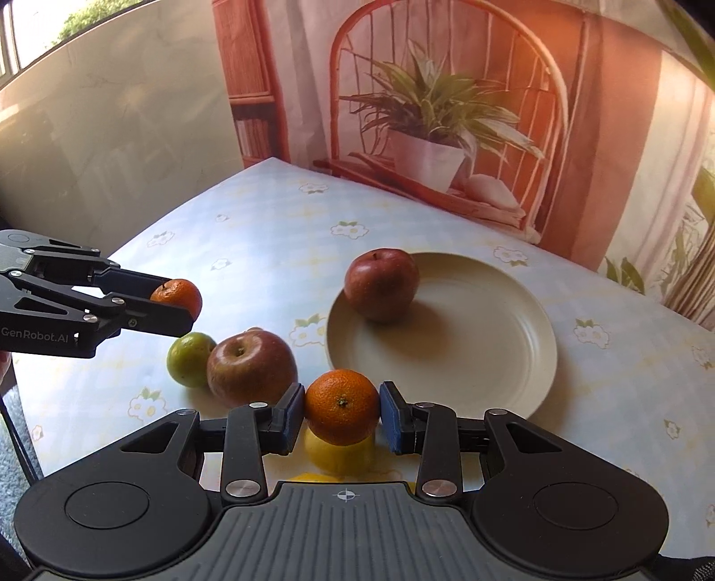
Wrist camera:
- how much farther is the surface at <317, 269> compared to the surface at <213, 471>
a: 148 millimetres
b: 407 millimetres
c: 245 millimetres
d: 89 millimetres
- a
- How far does the surface at <479, 265> lie from the point of view of this shot?
a: 307 millimetres
b: 181 millimetres
- a
- Of the surface at <91, 494> and the surface at <306, 320>, which one is farther from the camera?
a: the surface at <306, 320>
b: the surface at <91, 494>
- a
